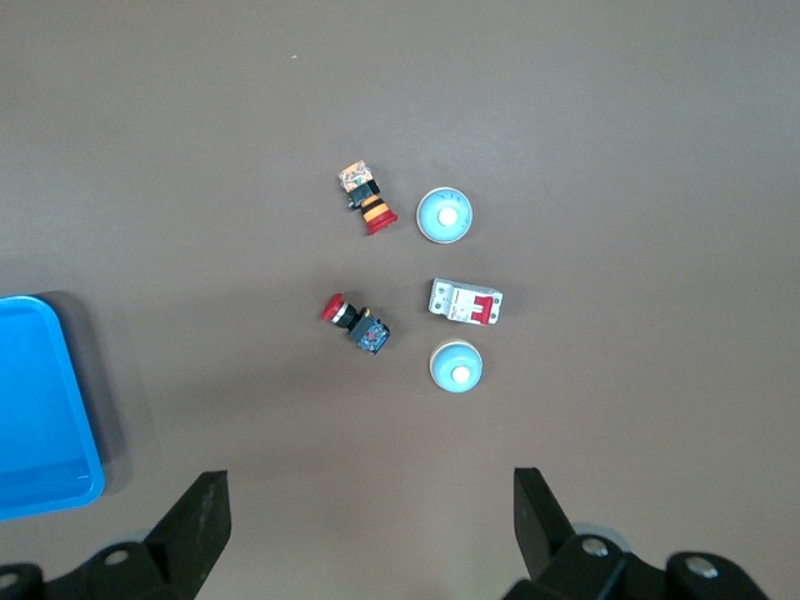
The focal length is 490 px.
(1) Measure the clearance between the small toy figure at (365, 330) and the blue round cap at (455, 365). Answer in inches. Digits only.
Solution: 2.3
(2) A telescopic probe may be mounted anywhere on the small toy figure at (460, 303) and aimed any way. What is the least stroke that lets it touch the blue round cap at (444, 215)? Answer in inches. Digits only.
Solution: 1.5
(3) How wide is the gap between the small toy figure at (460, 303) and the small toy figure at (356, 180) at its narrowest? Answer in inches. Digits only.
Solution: 3.1
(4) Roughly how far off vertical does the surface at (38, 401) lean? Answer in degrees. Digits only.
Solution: 89
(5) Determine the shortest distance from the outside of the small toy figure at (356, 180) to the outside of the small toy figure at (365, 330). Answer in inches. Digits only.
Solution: 3.0
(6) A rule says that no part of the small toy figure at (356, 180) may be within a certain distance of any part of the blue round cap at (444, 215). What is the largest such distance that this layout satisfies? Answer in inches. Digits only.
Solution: 0.9
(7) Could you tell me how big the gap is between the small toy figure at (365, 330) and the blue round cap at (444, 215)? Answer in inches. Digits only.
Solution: 4.2
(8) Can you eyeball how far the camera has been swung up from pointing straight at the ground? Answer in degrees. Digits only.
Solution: 10
